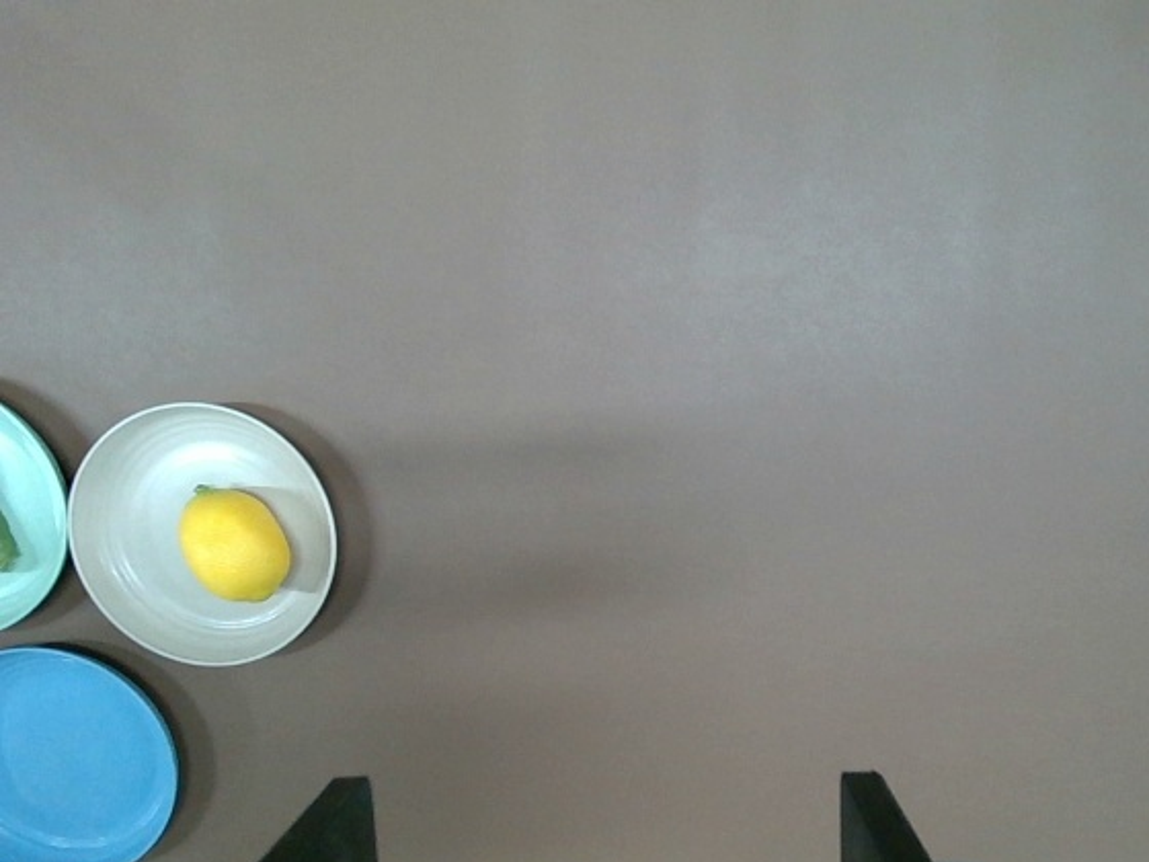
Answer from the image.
(1) If both sat the same distance from one lamp, which of the beige-pink plate at (x=134, y=592) or the yellow lemon would cast the smaller shadow? Return JSON.
Solution: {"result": "the yellow lemon"}
(2) If a robot planned a grasp for the beige-pink plate at (x=134, y=592) assuming it was the size of the yellow lemon, would it overestimate or underestimate the object's width? Return JSON.
Solution: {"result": "underestimate"}
(3) When the yellow lemon is dragged toward the photo's centre, which side of it trails, left or right? Return JSON.
Solution: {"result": "left"}
